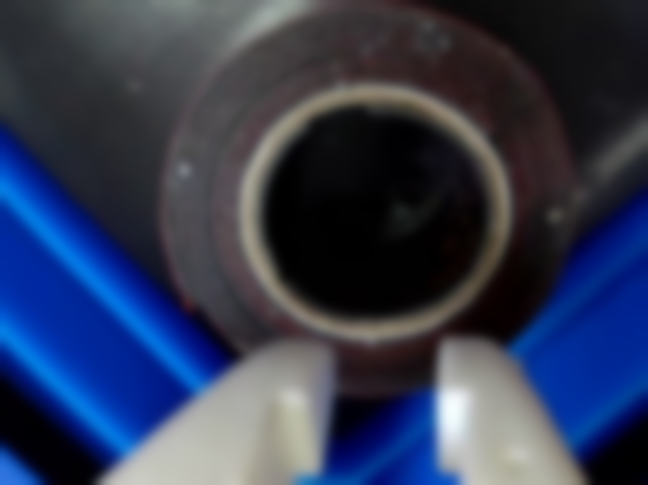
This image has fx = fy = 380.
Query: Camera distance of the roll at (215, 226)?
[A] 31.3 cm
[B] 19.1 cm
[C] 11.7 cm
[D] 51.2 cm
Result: C
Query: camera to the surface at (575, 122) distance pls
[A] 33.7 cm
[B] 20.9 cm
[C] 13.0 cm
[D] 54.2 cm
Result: C
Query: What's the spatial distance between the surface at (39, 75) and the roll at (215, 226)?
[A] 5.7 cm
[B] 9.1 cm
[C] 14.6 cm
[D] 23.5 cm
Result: B
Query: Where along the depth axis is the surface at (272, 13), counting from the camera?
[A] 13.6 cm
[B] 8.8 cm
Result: A
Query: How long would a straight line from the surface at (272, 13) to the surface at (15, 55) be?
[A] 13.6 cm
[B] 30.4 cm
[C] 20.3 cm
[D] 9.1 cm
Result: D
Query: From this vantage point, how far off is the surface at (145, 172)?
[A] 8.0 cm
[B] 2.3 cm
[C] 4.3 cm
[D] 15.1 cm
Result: D
